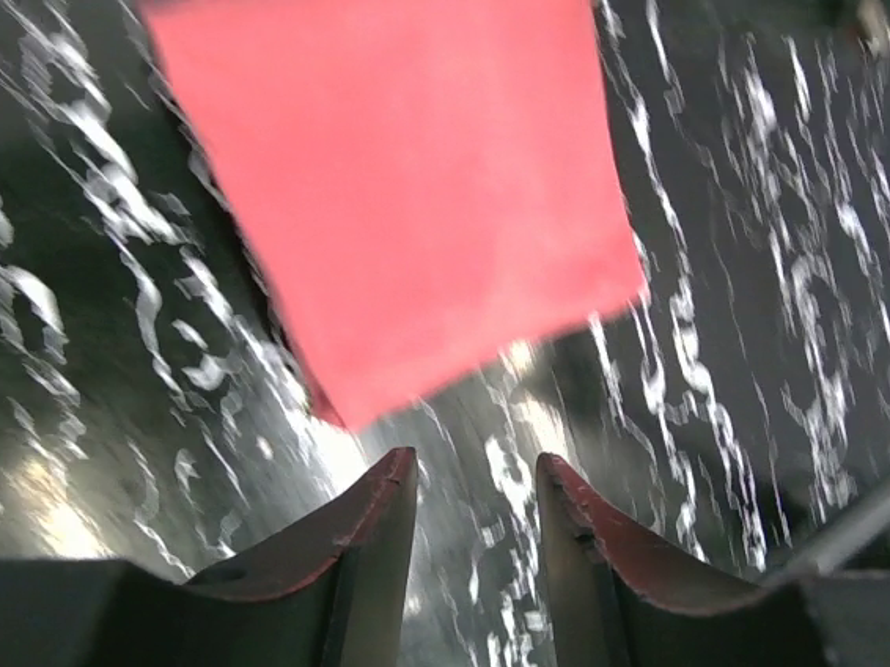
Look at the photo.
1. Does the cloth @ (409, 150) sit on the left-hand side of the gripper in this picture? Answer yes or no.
Yes
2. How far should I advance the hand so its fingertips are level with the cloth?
0.210 m
